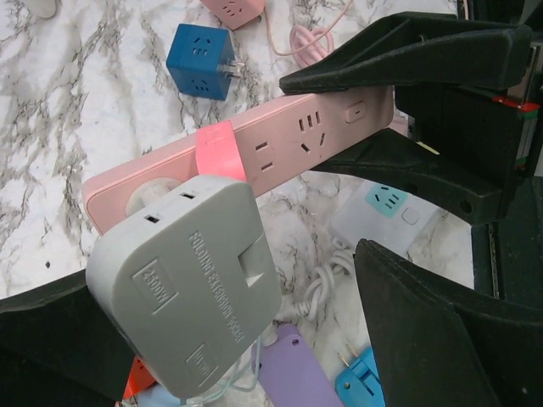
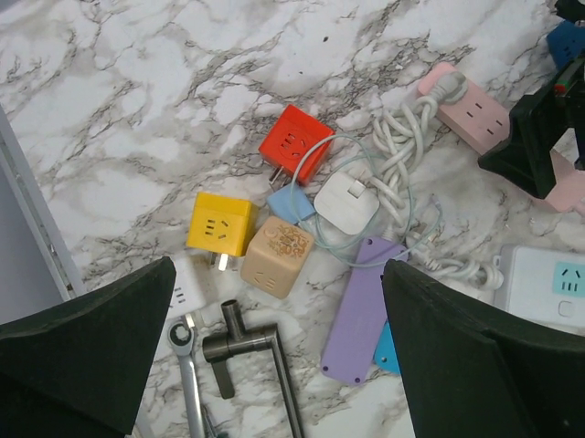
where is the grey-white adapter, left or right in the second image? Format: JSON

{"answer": "right"}

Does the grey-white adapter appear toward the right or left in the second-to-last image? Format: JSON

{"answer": "left"}

